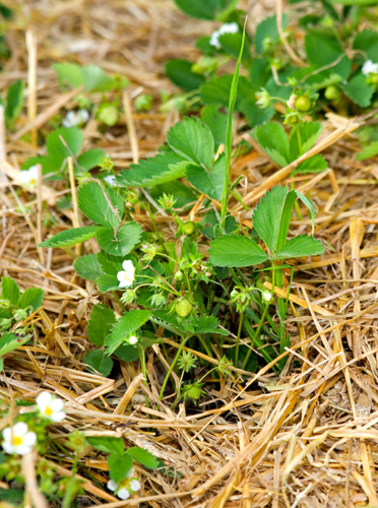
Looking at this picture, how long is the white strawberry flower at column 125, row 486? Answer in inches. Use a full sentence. Along its longest axis, the white strawberry flower at column 125, row 486 measures 0.8 inches.
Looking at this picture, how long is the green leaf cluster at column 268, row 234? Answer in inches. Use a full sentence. Along its longest axis, the green leaf cluster at column 268, row 234 measures 3.4 inches.
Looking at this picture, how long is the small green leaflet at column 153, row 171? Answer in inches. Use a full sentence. Along its longest axis, the small green leaflet at column 153, row 171 measures 2.4 inches.
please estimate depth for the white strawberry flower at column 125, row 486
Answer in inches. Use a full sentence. The white strawberry flower at column 125, row 486 lies at roughly 19.6 inches from the camera.
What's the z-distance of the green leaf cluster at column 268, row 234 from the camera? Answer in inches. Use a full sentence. From the viewpoint of this photo, the green leaf cluster at column 268, row 234 is 21.7 inches away.
